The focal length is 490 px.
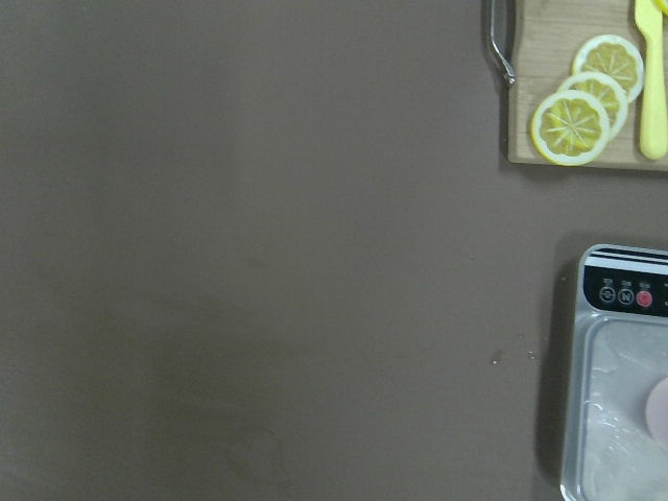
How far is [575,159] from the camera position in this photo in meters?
0.372

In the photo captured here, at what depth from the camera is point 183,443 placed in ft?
1.258

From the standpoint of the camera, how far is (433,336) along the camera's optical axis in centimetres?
38.9

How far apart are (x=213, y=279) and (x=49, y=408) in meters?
0.164

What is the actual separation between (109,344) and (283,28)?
290 millimetres

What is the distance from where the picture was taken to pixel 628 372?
351mm

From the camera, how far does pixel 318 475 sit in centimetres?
38.5

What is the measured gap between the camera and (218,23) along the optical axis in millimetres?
393

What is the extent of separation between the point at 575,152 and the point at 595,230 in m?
0.068

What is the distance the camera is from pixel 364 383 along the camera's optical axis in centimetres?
38.7

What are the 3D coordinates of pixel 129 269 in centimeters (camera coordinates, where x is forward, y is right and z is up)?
(38.7, -16.3, -1.3)

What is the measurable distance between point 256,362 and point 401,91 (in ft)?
0.814

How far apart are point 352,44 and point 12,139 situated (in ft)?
0.933

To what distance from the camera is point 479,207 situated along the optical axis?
0.393 m

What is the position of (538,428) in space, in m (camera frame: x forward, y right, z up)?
(0.387, 0.163, -0.140)

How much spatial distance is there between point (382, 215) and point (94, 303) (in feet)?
0.787

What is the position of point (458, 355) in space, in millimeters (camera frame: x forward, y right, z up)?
(389, 99, -82)

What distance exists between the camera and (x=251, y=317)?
387 millimetres
